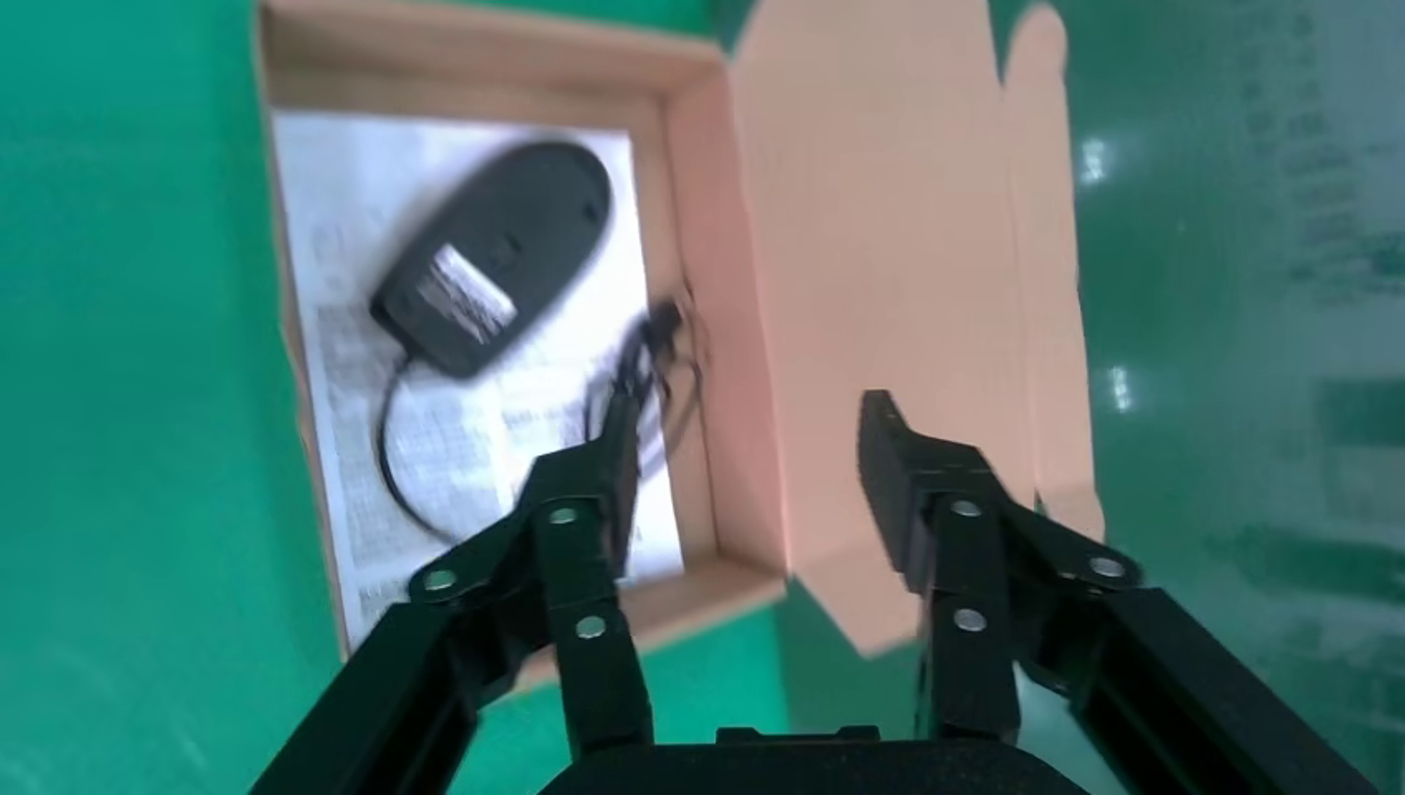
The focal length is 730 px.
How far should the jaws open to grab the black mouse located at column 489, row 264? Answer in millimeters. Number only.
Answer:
57
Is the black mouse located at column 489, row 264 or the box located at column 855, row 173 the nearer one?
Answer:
black mouse
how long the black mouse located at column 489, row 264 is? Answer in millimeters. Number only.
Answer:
117
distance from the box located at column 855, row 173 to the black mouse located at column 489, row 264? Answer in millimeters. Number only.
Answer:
173
